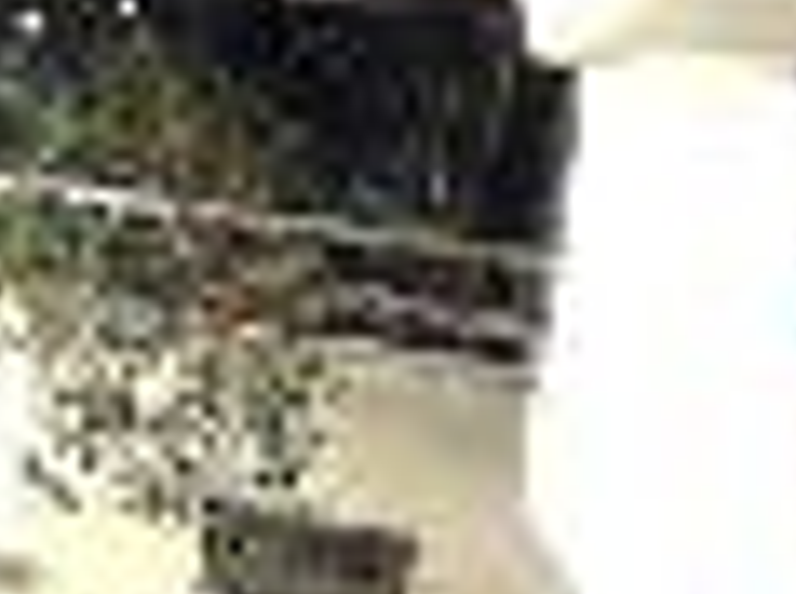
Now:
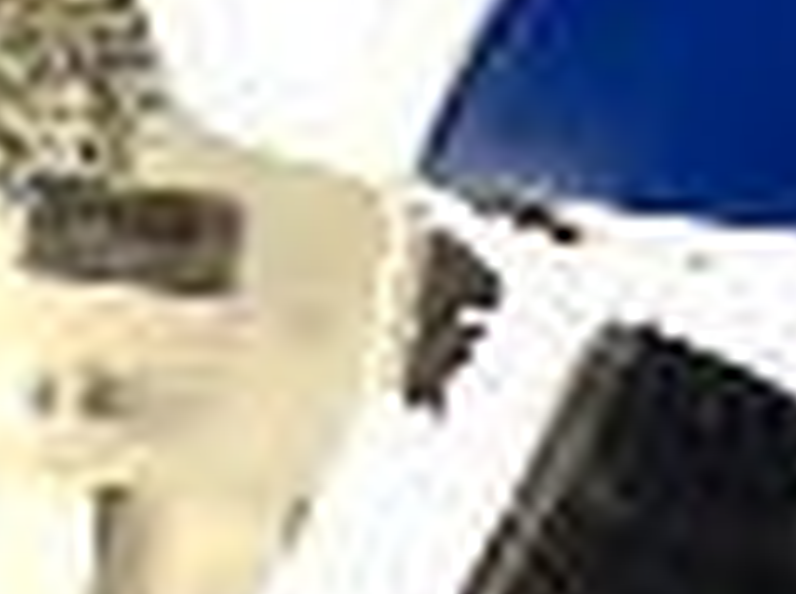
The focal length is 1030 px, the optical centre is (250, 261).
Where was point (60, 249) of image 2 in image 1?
[233, 573]
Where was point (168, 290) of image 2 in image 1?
out of view
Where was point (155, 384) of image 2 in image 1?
out of view
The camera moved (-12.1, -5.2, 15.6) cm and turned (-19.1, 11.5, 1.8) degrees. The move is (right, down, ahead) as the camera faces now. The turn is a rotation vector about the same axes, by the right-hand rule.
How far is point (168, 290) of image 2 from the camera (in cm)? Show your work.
Match in image 1: out of view, so can't triangulate
Estimated depth ~ 340.1 cm
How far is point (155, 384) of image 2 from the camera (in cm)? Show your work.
Match in image 1: out of view, so can't triangulate
Estimated depth ~ 346.3 cm
